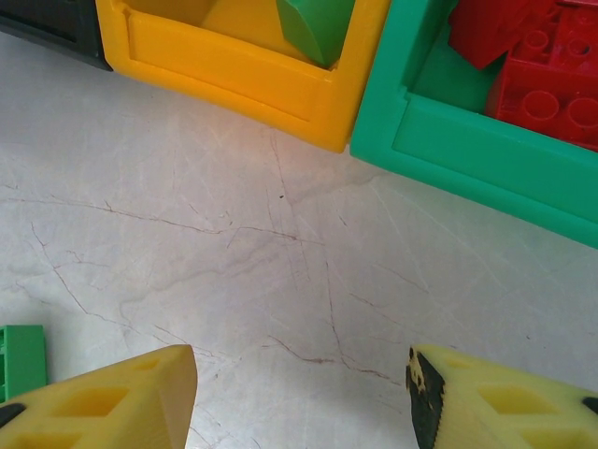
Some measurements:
The side of the image the green container at (x=422, y=126) must move toward to reach the yellow bin at (x=220, y=51) is the left.
Toward the green container at (x=422, y=126), the yellow bin at (x=220, y=51) must move in the image in this vertical direction: down.
